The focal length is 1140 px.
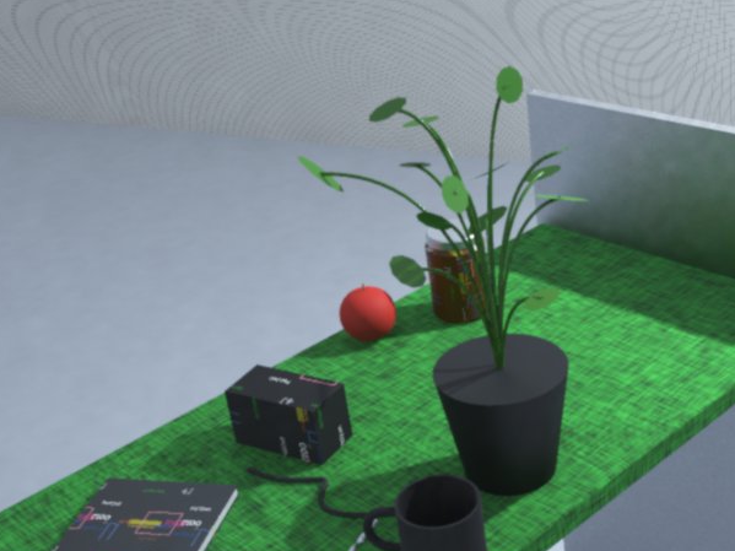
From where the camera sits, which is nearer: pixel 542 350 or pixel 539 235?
pixel 542 350

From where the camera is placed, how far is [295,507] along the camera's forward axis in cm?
124.6

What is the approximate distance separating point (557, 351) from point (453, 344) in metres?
0.317

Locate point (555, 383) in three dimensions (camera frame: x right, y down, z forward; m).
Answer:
(0.190, 0.110, 1.153)

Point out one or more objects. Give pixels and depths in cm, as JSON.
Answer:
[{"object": "jar", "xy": [443, 288], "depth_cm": 153.6}, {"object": "mug", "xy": [432, 511], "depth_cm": 115.0}, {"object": "box", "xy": [290, 414], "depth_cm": 129.8}]

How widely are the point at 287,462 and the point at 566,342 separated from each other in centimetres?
40.1

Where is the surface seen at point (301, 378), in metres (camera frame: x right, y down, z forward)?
(-0.077, 0.121, 1.343)

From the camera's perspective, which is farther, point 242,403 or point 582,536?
point 582,536

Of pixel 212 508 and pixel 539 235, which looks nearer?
pixel 212 508

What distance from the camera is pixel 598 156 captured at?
1.668 m

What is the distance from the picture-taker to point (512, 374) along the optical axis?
1180 mm

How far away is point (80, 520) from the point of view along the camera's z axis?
1261 millimetres

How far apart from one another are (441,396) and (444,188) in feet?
0.877

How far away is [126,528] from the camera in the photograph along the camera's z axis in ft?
4.057

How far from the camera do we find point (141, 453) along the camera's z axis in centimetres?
138.6

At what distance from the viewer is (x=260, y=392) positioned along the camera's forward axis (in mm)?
1329

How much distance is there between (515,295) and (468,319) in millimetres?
101

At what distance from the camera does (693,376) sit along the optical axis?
1.361 m
